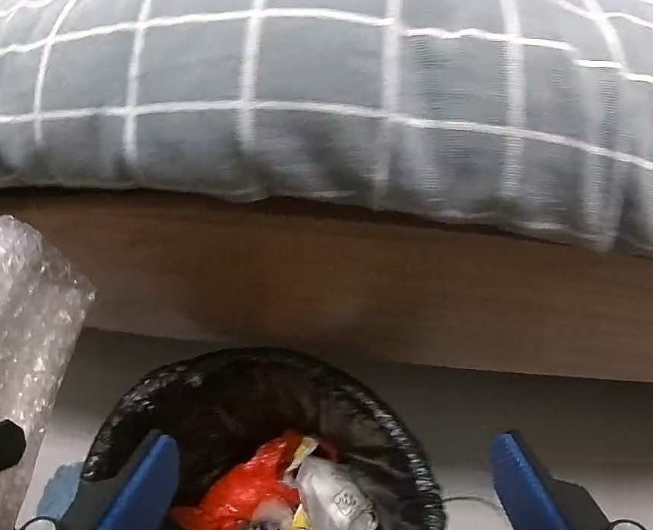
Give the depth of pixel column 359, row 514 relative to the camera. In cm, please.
39.6

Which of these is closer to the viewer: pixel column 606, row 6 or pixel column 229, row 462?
pixel column 606, row 6

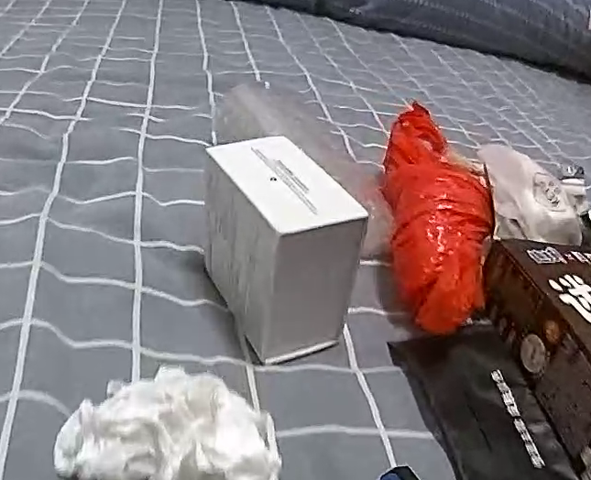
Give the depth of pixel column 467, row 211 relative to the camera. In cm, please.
27.3

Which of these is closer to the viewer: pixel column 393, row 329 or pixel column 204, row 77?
pixel column 393, row 329

